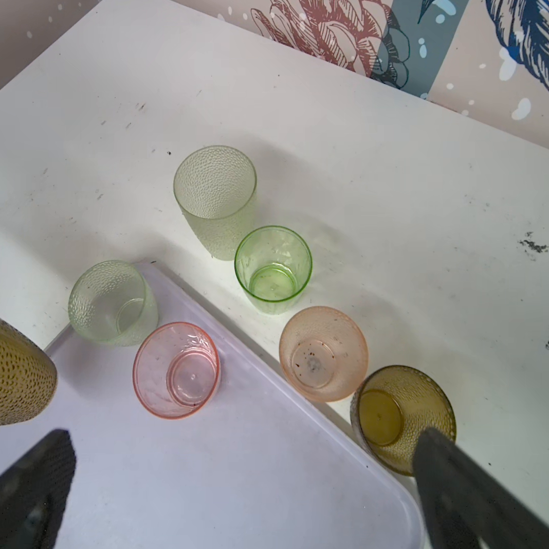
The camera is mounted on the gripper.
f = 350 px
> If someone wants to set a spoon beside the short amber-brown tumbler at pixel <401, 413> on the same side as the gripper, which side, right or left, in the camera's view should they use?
left
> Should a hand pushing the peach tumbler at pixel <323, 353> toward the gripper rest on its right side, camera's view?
yes
